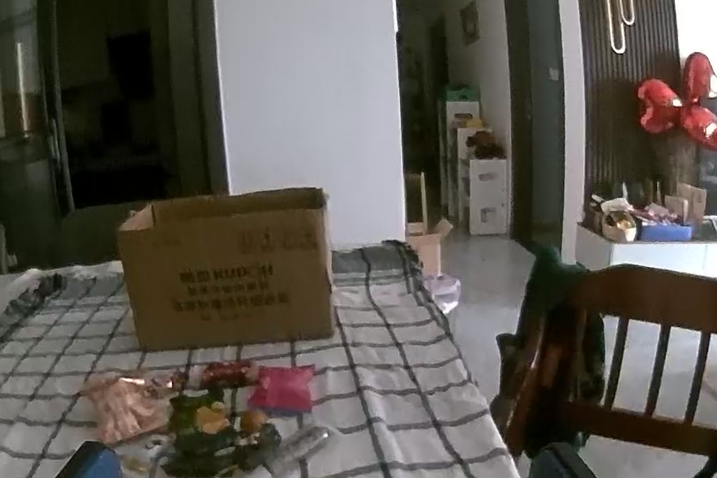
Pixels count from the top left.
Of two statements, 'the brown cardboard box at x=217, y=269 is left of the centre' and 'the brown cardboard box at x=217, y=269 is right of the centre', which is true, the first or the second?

the first

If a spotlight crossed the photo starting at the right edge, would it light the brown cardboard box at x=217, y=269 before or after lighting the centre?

after

